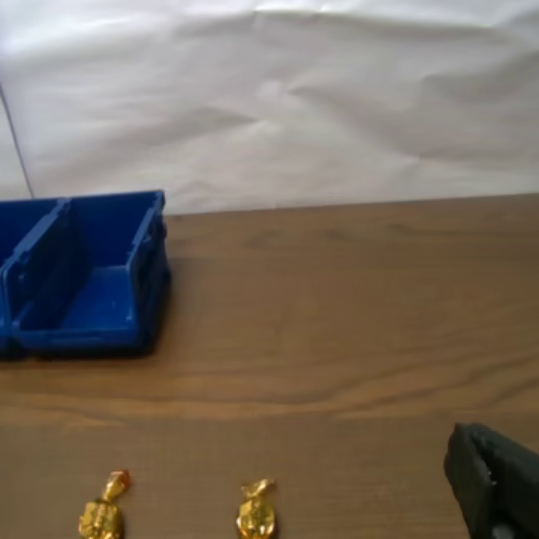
How far are the fingers' ends from the gold candy @ x=255, y=514? Measure in centimetres. Use a full sentence.
From the fingertips, the distance to the gold candy @ x=255, y=514 comes to 18.8 centimetres.
Is the blue three-compartment tray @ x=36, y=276 leftward or rightward of the gripper? Use a full sentence.
To bring the tool in line with the blue three-compartment tray, nudge it left.
I want to know how far the blue three-compartment tray is from the camera. Measure in centimetres. Use a full sentence.
Seen from the camera, the blue three-compartment tray lies at a depth of 39.5 centimetres.
